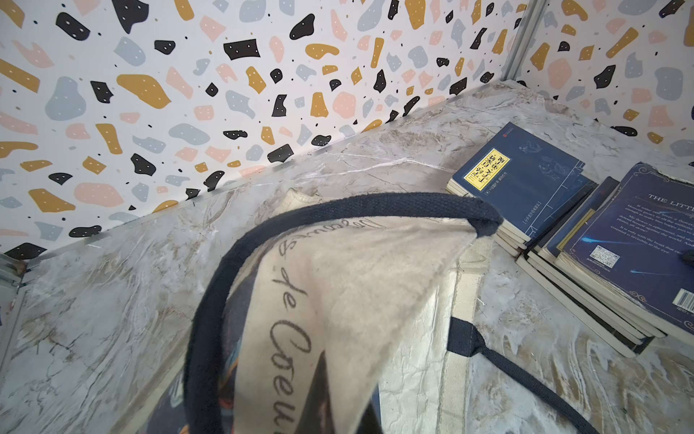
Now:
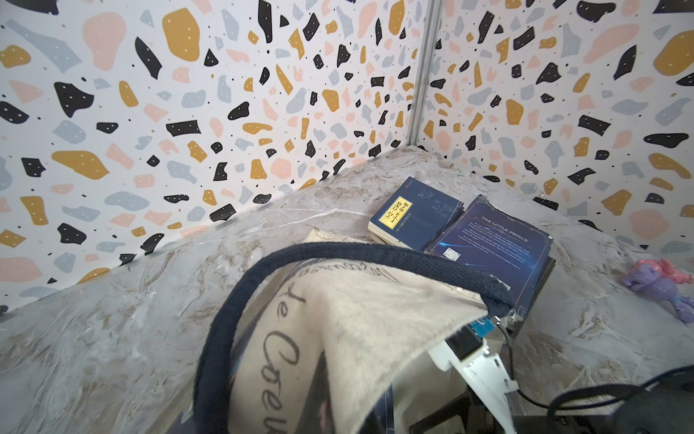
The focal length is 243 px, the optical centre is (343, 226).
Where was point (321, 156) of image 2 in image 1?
[392, 91]
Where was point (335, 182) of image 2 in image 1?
[405, 125]
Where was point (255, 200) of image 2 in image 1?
[313, 141]
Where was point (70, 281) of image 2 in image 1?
[146, 210]
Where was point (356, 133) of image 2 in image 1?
[439, 62]
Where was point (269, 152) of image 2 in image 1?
[333, 83]
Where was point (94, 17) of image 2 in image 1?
out of view
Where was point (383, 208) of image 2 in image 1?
[470, 163]
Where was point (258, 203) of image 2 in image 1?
[317, 145]
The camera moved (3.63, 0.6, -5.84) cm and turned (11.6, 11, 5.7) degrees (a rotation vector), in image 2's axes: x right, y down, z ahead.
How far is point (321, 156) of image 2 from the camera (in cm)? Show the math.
Match in image 1: (392, 91)
Lens distortion: small, but non-square pixels can throw off triangulation
Depth by eye ≈ 68.5 cm
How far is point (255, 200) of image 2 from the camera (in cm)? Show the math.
Match in image 1: (313, 141)
Lens distortion: small
Corrected for the turn = (313, 141) rotated by (-11.6, -11, -5.7) degrees = (260, 196)
Shift in x = 260 - 255 = 5 px, too small to triangulate
Depth by eye ≈ 62.0 cm
